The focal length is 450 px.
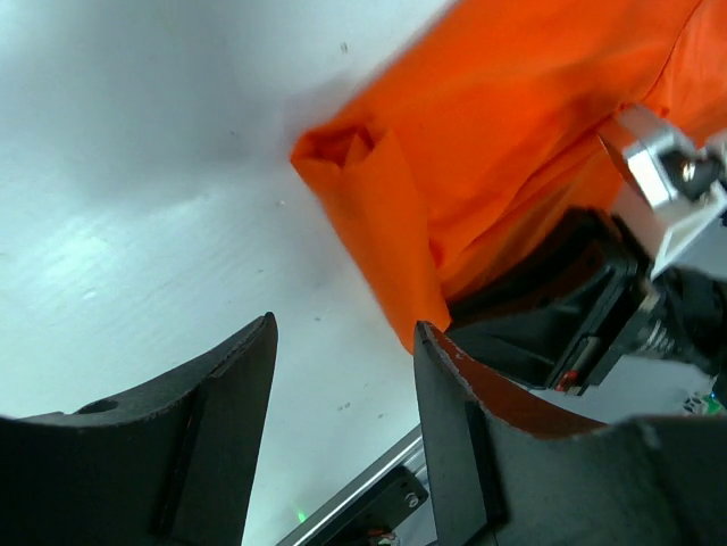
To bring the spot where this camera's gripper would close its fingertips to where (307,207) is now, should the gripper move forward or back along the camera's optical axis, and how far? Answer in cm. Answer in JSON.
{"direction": "forward", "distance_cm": 7.0}

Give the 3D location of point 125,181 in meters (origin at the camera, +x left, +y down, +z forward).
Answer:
(0.093, -0.037, 0.174)

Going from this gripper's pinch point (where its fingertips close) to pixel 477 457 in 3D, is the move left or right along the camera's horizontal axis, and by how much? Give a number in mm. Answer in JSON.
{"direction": "right", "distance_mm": 24}

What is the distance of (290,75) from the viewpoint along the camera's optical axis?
185mm

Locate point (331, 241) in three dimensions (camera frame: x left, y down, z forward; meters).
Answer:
(0.016, -0.018, 0.237)

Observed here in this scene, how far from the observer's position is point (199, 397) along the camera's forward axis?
0.083 metres

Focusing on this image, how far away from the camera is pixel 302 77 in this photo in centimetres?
18.8

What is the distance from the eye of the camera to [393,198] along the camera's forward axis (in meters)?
0.211

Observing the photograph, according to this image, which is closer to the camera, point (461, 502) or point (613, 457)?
point (613, 457)

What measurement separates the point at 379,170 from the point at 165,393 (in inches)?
5.65

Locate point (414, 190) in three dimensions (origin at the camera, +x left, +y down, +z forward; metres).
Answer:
(-0.027, -0.043, 0.226)

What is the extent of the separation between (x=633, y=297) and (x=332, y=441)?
21.7 cm

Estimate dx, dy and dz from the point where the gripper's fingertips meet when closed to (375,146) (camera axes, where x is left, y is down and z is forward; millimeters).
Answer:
(-12, -77, 52)

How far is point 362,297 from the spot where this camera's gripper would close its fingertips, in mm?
119

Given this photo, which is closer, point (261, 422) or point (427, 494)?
point (261, 422)

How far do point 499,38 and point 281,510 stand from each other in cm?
34.1

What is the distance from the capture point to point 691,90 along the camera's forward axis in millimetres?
307

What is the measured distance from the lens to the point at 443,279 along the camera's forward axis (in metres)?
0.286

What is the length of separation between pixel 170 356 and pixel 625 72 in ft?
1.016

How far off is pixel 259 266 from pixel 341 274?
49 millimetres

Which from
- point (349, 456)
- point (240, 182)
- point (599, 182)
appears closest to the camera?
point (240, 182)

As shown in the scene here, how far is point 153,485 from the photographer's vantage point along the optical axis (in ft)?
0.212

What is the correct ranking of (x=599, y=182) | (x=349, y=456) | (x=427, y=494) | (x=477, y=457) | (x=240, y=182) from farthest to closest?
(x=427, y=494) → (x=349, y=456) → (x=599, y=182) → (x=240, y=182) → (x=477, y=457)

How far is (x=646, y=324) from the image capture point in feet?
0.768

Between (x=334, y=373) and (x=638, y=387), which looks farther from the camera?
(x=638, y=387)

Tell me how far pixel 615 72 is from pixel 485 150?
0.324 feet

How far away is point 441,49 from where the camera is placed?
0.209 m
